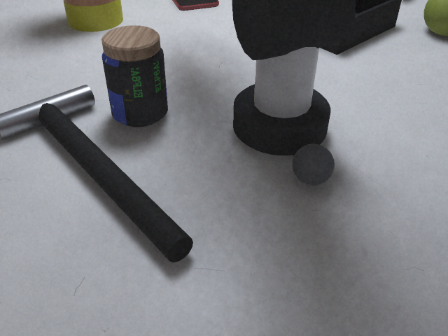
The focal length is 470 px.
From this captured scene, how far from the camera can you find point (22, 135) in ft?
1.692

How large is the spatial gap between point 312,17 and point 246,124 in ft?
0.415

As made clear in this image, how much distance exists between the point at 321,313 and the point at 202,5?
0.608m

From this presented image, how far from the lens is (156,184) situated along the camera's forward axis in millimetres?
454

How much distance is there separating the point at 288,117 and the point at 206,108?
11.9 centimetres

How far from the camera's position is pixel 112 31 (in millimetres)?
498

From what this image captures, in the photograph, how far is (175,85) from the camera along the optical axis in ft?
1.980

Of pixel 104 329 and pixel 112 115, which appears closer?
pixel 104 329

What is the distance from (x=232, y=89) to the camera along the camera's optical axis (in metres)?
0.596

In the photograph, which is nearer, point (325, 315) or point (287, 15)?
point (325, 315)

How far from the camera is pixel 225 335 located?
0.331 m

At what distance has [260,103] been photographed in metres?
0.487

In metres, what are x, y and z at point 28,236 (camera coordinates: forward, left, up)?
(0.401, 0.168, -0.059)

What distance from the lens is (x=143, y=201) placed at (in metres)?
0.399

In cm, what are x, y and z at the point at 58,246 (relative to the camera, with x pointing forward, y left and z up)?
(39.3, 13.9, -6.6)

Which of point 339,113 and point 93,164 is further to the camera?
point 339,113

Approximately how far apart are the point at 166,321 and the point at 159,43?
287mm
